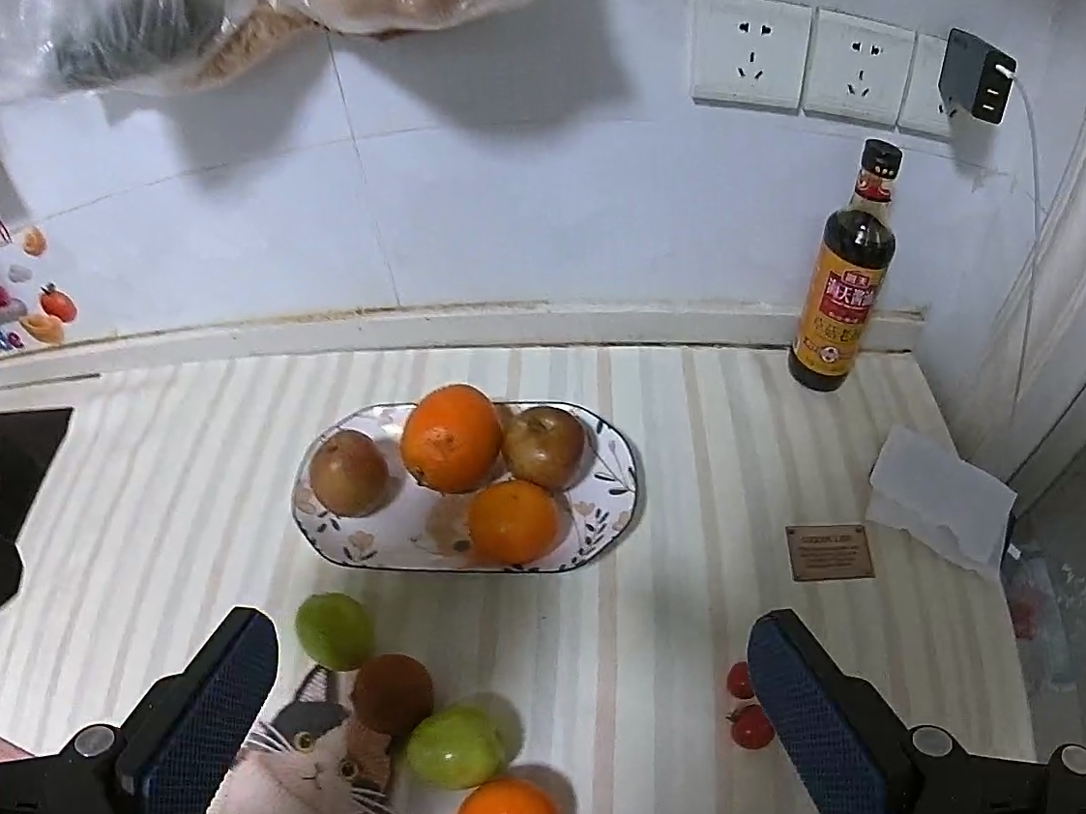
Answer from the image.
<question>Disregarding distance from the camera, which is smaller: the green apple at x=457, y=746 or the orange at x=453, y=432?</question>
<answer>the green apple</answer>
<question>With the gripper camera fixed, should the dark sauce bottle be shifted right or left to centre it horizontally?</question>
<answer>left</answer>
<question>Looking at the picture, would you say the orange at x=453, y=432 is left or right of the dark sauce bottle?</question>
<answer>left</answer>
